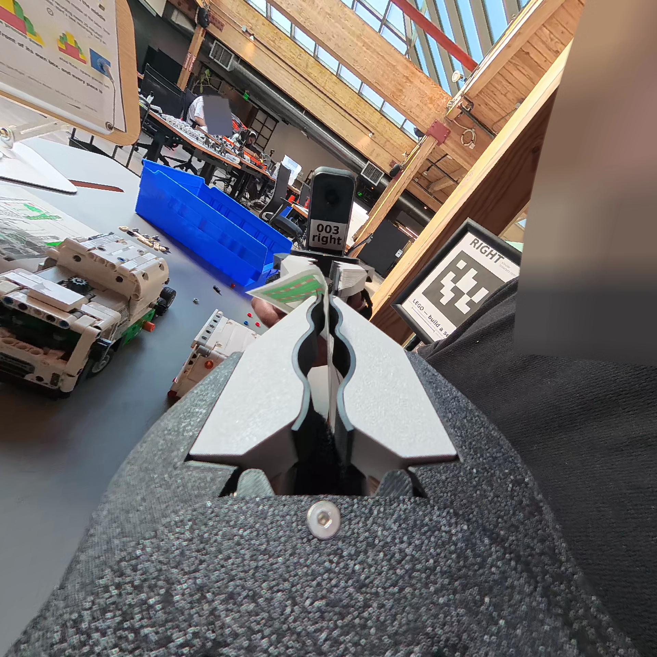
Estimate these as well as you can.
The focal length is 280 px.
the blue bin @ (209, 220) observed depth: 53.9 cm
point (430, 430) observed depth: 7.0 cm
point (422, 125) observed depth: 470.6 cm
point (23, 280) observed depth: 19.4 cm
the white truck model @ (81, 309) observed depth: 20.5 cm
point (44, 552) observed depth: 15.4 cm
